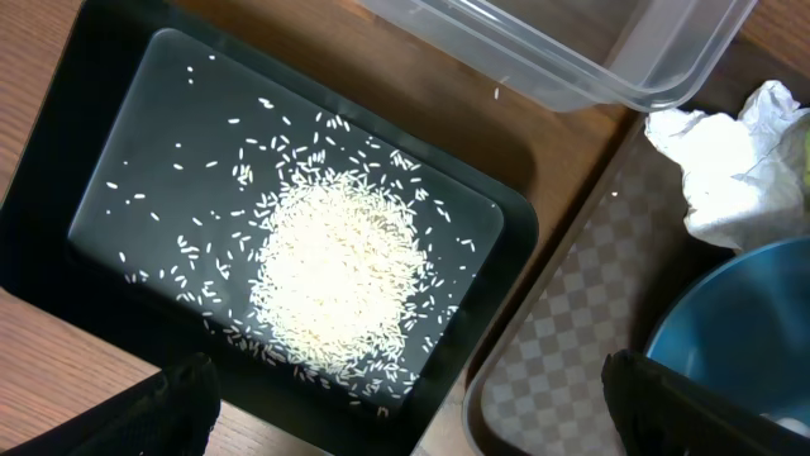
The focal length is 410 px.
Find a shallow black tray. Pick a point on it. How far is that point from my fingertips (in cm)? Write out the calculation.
Where the fingertips would meet: pixel (404, 374), depth ≈ 9.5 cm
Shallow black tray: pixel (76, 291), depth ≈ 25.3 cm
Forward = object depth − fingertip depth = 25.3 − 9.5 = 15.8 cm
Right of the fingertips ≈ -20.5 cm
Down from the fingertips ≈ 0.6 cm
Distance = √(forward² + right² + down²) = √(15.8² + (-20.5)² + 0.6²) = 25.9 cm
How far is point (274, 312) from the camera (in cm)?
27.0
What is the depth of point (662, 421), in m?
0.076
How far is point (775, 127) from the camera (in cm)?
24.0
